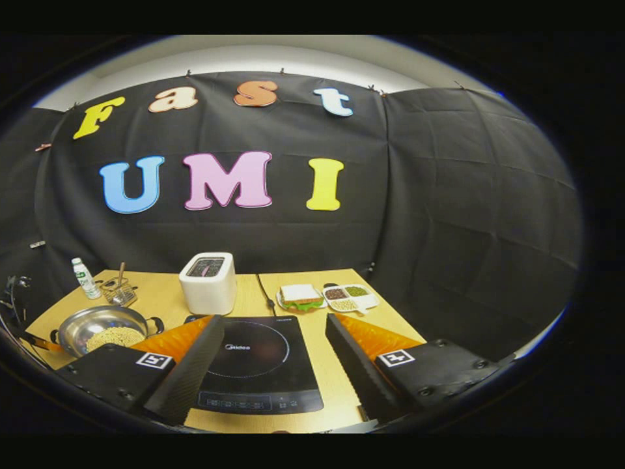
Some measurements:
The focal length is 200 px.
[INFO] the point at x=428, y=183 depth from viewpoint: 74 cm
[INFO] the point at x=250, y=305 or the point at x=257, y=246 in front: the point at x=250, y=305
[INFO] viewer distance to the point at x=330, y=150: 78 cm
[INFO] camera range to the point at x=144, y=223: 60 cm
